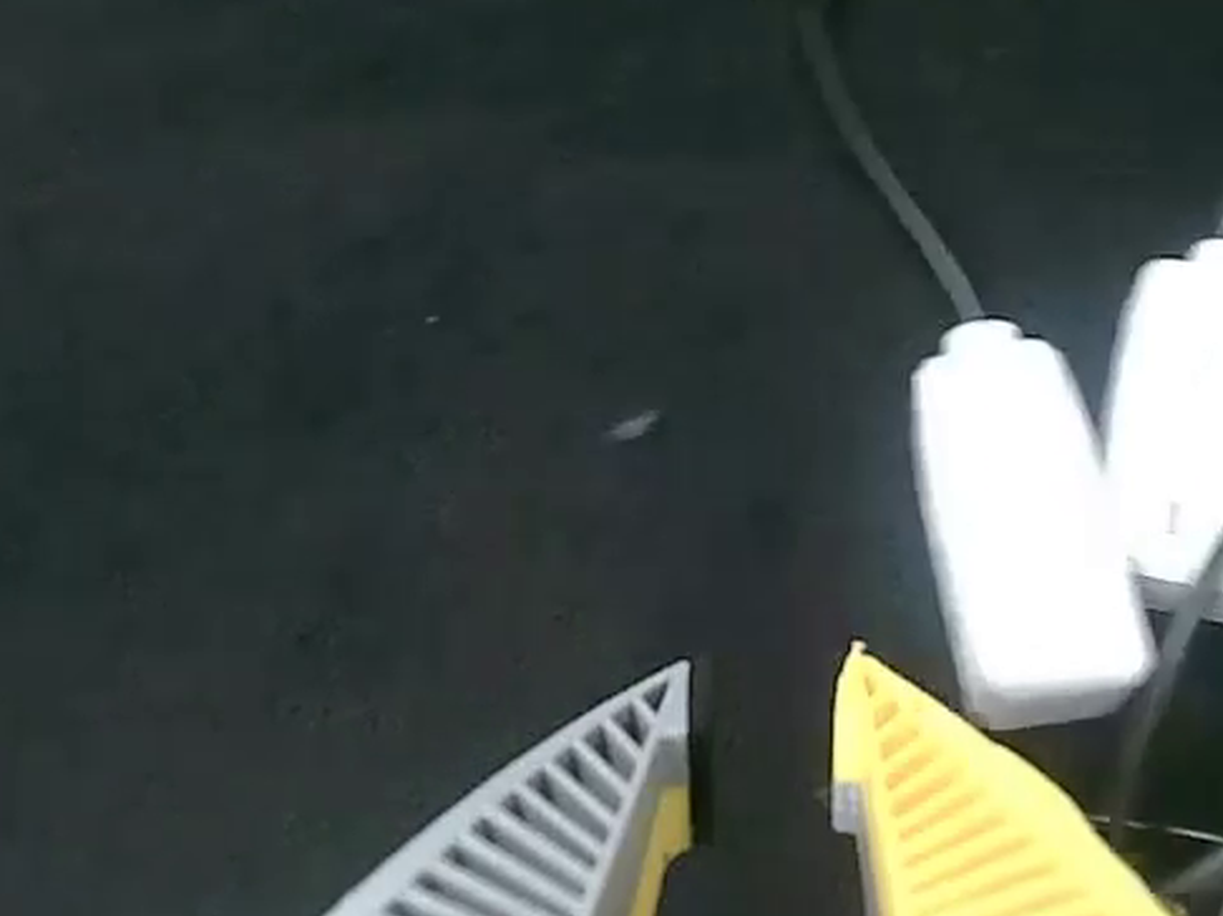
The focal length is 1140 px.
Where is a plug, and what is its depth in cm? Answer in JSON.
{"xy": [1048, 630], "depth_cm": 13.7}
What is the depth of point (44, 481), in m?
0.184
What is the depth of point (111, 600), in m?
0.177
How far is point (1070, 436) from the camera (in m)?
0.145
